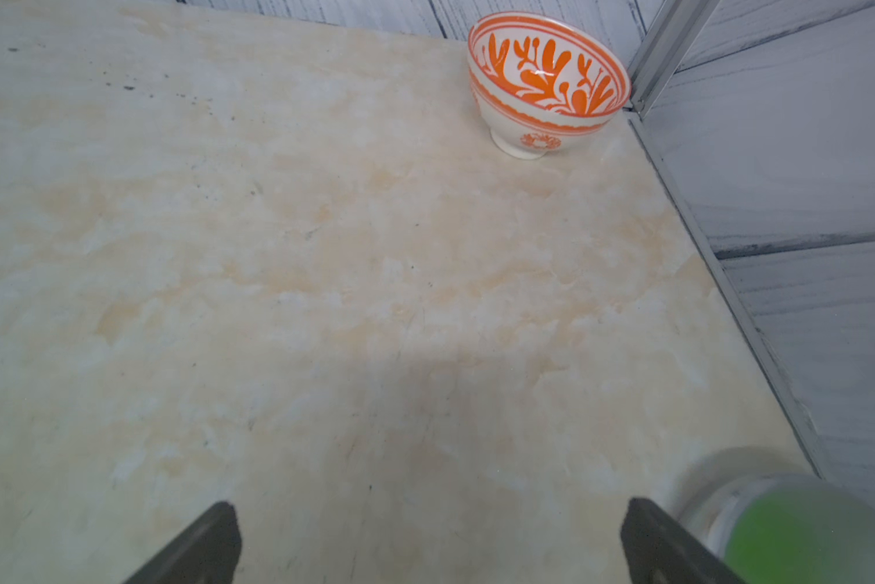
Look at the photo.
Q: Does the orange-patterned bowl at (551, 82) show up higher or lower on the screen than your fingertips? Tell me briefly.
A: In the frame, the orange-patterned bowl at (551, 82) appears higher than the fingertips.
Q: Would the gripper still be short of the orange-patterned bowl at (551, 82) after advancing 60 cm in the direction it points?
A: Nope
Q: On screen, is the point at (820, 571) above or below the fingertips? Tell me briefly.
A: In the shot, the point at (820, 571) is below the fingertips.
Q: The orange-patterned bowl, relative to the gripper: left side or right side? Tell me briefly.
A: My answer: right.
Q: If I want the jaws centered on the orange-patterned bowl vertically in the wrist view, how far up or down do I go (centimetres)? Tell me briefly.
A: 7.9 cm up in the tool frame.
